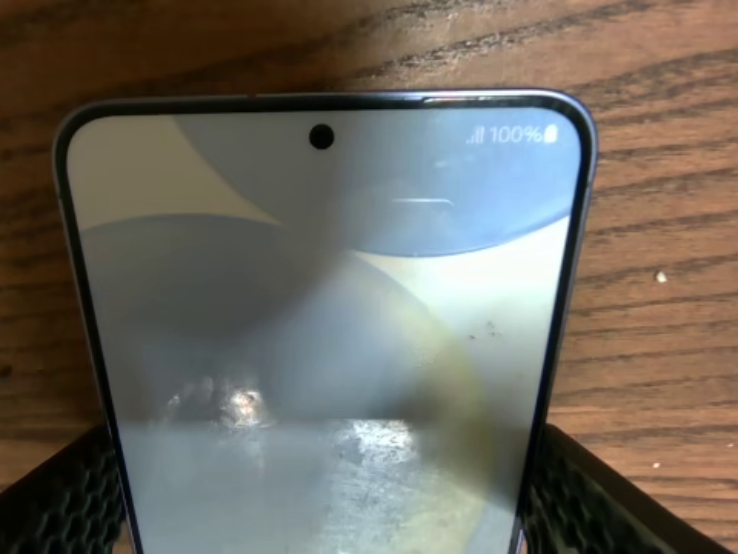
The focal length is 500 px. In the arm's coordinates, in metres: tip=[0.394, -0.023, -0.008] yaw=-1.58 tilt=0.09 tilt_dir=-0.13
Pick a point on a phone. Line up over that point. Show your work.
Phone: pixel (325, 237)
Going straight down, the gripper lands at: (302, 454)
Offset right in the picture ≈ 0.004 m
Offset up in the picture ≈ 0.045 m
Picture right, in the arm's axes = (cos(yaw), sin(yaw)) = (cos(-1.58), sin(-1.58)) = (-0.009, -1.000)
Picture up, in the arm's axes = (-sin(yaw), cos(yaw)) = (1.000, -0.009)
Move = offset right × picture right + offset up × picture up = 0.004 × (-0.009, -1.000) + 0.045 × (1.000, -0.009) = (0.045, -0.004) m
Goal = tip + move = (0.394, -0.023) + (0.045, -0.004) = (0.439, -0.027) m
Distance to move = √(0.045² + (-0.004)²) = 0.045 m
Lined up before the move (within 0.02 m)? 0.045 ≥ 0.02, so no
